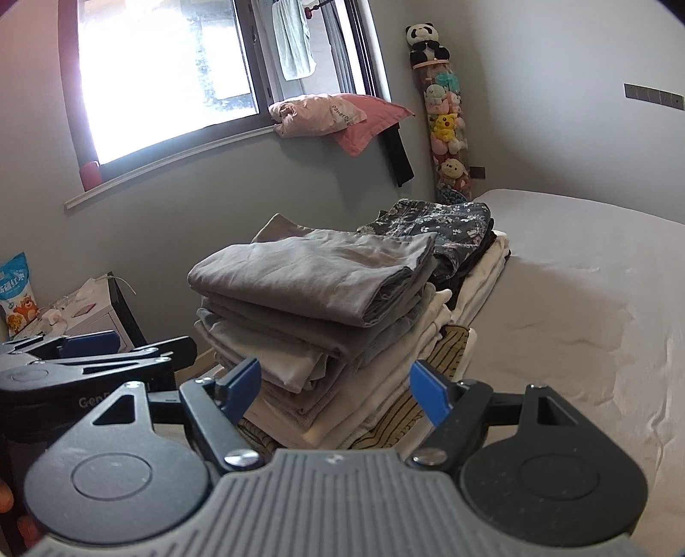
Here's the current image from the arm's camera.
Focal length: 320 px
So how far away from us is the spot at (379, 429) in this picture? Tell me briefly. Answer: Maybe 33.9 cm.
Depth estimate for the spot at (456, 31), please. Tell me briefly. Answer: Depth: 158.3 cm.
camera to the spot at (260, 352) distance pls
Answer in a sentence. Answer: It's roughly 30.0 cm from the lens.
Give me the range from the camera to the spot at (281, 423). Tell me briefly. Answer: Estimated at 32.3 cm.
